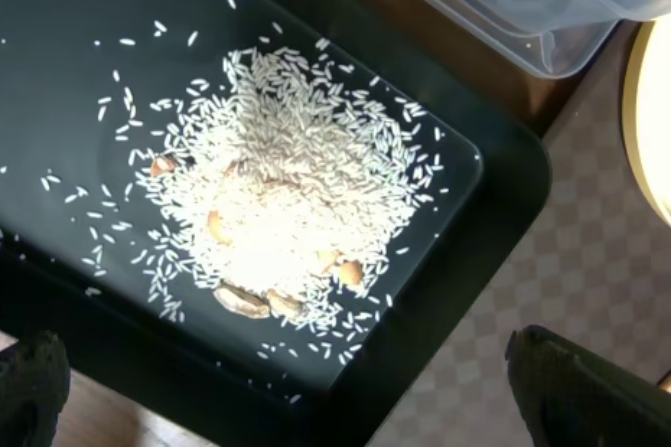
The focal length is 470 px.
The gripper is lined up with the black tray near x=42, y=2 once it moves 4 inches to the left and 2 inches up.
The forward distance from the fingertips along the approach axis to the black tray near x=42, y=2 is 6 inches.
